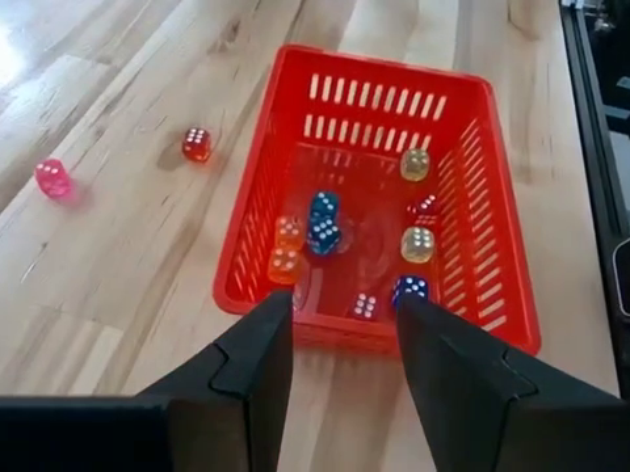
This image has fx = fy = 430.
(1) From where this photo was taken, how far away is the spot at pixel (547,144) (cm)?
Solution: Approximately 29.6 centimetres.
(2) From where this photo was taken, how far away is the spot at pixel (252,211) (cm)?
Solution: Approximately 17.7 centimetres.
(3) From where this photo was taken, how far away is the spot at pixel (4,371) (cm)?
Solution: Approximately 17.2 centimetres.
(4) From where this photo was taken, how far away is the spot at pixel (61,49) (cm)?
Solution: Approximately 28.7 centimetres.
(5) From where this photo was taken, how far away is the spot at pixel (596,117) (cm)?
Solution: Approximately 32.1 centimetres.
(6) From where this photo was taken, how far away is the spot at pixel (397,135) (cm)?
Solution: Approximately 25.4 centimetres.
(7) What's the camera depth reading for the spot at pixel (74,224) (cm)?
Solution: Close to 21.4 centimetres.
